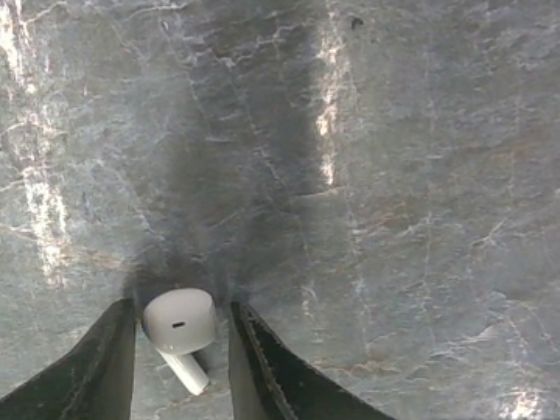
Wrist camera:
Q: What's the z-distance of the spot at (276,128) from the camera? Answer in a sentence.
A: From the viewpoint of this photo, the spot at (276,128) is 13.3 cm away.
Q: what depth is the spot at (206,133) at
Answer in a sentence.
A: The photo places the spot at (206,133) at a depth of 13.3 cm.
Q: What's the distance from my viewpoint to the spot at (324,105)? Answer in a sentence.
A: In this image, the depth of the spot at (324,105) is roughly 13.2 cm.
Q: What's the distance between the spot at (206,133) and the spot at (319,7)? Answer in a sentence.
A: The distance separating the spot at (206,133) and the spot at (319,7) is roughly 3.4 cm.
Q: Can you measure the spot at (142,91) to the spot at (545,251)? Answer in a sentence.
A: The distance separating the spot at (142,91) and the spot at (545,251) is roughly 9.9 cm.
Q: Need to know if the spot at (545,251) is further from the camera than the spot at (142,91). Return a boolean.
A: true
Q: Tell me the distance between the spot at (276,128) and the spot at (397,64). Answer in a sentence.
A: distance from the spot at (276,128) to the spot at (397,64) is roughly 2.8 cm
